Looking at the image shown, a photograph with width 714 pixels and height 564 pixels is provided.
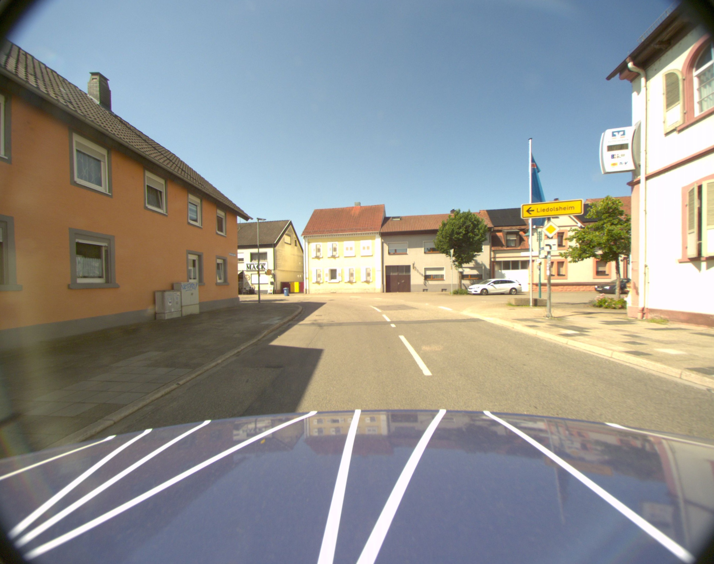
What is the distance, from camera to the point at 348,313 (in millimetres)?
13034

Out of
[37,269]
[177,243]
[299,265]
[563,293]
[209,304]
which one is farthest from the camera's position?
[299,265]

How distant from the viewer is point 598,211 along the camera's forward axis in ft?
40.4

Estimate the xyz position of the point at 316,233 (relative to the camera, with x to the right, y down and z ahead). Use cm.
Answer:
(-522, -635, 3106)

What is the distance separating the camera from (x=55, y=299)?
253 inches

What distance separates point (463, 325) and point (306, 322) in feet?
20.5

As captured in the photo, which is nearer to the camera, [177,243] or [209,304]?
[177,243]

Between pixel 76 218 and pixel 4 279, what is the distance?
86.7 inches

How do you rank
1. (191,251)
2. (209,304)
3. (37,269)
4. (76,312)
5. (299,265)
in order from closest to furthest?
(37,269)
(76,312)
(191,251)
(209,304)
(299,265)

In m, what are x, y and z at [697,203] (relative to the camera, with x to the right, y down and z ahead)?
(8.69, -2.09, 6.42)

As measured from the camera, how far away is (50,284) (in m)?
6.34

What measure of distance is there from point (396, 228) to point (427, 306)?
1590 cm

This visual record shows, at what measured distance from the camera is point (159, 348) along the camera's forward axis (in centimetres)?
618

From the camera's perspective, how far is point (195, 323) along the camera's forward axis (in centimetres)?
948

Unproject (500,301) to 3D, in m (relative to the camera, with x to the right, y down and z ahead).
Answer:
(9.91, 1.16, 17.49)

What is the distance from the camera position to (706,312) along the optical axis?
20.9 feet

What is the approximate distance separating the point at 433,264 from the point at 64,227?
27.1 metres

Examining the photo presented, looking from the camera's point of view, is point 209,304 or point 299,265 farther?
point 299,265

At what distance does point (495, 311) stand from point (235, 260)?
604 inches

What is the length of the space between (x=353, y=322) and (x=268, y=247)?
25.2m

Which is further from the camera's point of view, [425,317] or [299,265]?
[299,265]

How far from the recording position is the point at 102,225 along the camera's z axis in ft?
25.0

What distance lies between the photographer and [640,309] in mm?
8039
